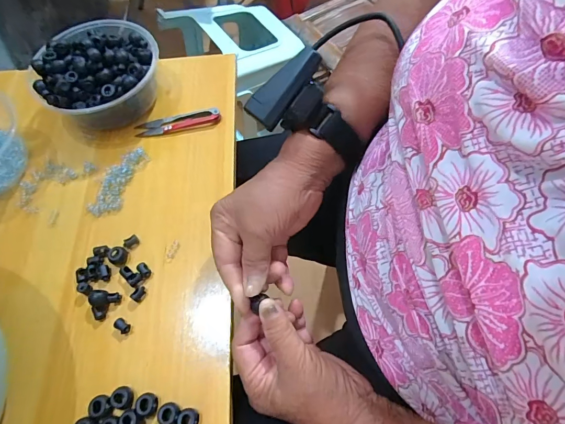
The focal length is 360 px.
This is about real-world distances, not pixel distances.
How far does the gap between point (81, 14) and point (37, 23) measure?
22.8 cm

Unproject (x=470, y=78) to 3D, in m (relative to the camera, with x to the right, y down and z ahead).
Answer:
(0.086, -0.061, 0.165)

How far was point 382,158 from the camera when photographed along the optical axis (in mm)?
263

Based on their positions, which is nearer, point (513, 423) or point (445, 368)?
point (513, 423)

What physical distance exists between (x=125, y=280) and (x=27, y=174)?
0.605 feet

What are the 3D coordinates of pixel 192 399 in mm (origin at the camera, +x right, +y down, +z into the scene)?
(-74, 154, 297)

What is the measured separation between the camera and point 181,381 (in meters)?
0.303

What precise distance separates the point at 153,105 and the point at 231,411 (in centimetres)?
35.2

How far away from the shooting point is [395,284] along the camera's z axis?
0.774 feet

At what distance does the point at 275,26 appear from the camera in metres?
0.876

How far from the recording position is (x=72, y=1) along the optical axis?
1.174 meters

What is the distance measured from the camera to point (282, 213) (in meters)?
0.285

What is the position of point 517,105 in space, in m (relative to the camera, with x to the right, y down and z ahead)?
(0.098, -0.045, 0.151)

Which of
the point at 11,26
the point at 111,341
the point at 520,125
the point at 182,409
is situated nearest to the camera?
the point at 520,125

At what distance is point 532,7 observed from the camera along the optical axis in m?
0.147

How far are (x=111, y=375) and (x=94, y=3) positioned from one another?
1.431 metres

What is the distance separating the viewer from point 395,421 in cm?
25.9

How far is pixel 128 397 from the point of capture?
29.7 centimetres

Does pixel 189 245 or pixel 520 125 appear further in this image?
pixel 189 245

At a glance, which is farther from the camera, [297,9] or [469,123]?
[297,9]

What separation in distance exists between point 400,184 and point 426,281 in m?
0.062

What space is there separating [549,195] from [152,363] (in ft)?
1.015

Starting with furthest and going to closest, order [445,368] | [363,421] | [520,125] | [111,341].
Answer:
[111,341]
[363,421]
[445,368]
[520,125]
